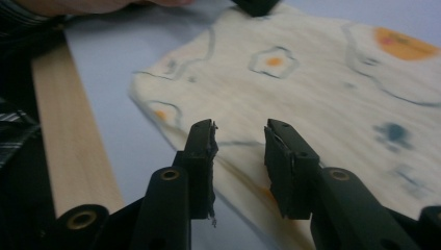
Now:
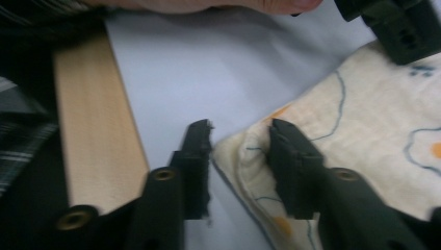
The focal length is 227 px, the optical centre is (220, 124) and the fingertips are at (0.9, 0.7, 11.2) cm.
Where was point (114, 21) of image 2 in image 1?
[70, 27]
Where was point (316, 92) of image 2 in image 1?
[196, 40]
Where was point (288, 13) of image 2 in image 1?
[180, 4]
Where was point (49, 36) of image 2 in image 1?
[22, 43]
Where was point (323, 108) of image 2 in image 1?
[199, 49]
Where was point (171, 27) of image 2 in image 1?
[110, 25]
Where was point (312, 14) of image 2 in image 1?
out of view
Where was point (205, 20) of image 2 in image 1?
[132, 16]
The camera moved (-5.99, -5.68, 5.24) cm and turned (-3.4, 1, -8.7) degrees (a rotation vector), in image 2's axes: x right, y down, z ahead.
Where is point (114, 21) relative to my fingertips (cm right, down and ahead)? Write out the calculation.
Match in image 1: (70, 27)
Lens distortion: small
Without the rotation = (70, 27) rotated by (3.4, -1, 8.7) degrees = (78, -14)
Disparity in x = 78 - 114 = -36 px
Pixels from centre = 78 - 220 = -142 px
Depth = (focal length * move right - pixels from centre * move ahead) / disparity = (227 * (-5.99) - (-142) * 5.24) / (-36) = (-1359.73 - (-744.08)) / (-36) = -615.65 / (-36) = 17.1 cm
Right of the camera = (x - centre x) * depth / focal length = (114 - 220) * 17.1 / 227 = -8.0 cm
Down from the camera = (y - centre y) * depth / focal length = (21 - 124) * 17.1 / 227 = -7.8 cm
Offset = (right, down, depth) - fingertips = (-8.0, -7.8, 17.1) - (0.9, 0.7, 11.2) = (-8.9, -8.5, 5.9) cm
Between the fingers? no
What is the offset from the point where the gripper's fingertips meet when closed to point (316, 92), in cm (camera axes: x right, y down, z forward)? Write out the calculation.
Match in image 1: (196, 40)
Lens distortion: small
Without the rotation = (196, 40) rotated by (3.4, -1, 8.7) degrees = (206, 21)
Disparity in x = 206 - 316 = -110 px
Pixels from centre = 206 - 220 = -14 px
Depth = (focal length * move right - pixels from centre * move ahead) / disparity = (227 * (-5.99) - (-14) * 5.24) / (-110) = (-1359.73 - (-73.36)) / (-110) = -1286.37 / (-110) = 11.7 cm
Right of the camera = (x - centre x) * depth / focal length = (316 - 220) * 11.7 / 227 = 4.9 cm
Down from the camera = (y - centre y) * depth / focal length = (92 - 124) * 11.7 / 227 = -1.6 cm
Offset = (right, down, depth) - fingertips = (4.9, -1.6, 11.7) - (0.9, 0.7, 11.2) = (4.0, -2.3, 0.5) cm
Between the fingers? no
